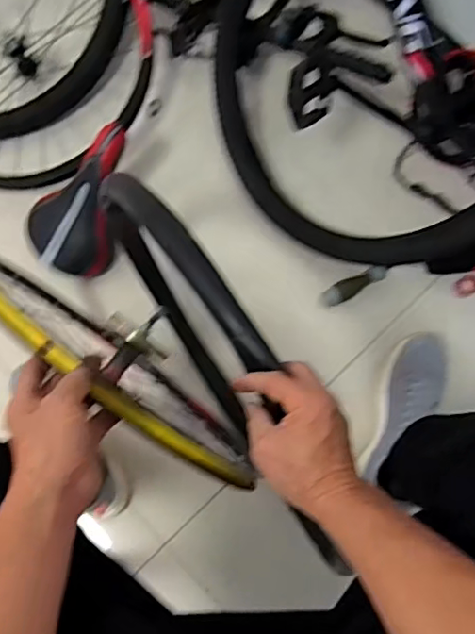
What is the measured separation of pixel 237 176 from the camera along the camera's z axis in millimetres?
1030

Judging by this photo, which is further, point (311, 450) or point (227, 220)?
point (227, 220)

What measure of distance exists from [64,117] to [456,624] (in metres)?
0.954

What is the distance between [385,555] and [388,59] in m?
0.730

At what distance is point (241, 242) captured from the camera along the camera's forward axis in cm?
105.6

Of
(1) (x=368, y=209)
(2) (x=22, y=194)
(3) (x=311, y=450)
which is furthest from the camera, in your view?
(1) (x=368, y=209)

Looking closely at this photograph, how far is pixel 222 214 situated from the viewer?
1057 mm

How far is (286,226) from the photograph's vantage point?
1.017 meters

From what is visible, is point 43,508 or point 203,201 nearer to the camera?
point 43,508

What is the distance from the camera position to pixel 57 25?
1043 millimetres

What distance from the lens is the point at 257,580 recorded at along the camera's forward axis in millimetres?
874

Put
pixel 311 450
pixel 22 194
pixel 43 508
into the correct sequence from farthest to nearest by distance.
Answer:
1. pixel 22 194
2. pixel 311 450
3. pixel 43 508

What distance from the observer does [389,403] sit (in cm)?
91.2

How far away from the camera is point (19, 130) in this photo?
1.006m

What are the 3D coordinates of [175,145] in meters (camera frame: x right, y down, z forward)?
(-0.114, -0.294, 1.050)

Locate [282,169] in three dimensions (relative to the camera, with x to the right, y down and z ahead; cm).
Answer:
(7.6, -26.2, 110.6)

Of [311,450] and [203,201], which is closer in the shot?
[311,450]

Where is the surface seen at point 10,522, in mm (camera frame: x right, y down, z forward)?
(-160, 145, 381)

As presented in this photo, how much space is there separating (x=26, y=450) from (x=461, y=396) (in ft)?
2.378

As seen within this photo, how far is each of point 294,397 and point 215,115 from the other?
0.675 meters

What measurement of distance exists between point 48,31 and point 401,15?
1.925 ft

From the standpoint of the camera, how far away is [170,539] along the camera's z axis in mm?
909

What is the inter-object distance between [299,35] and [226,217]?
0.973ft
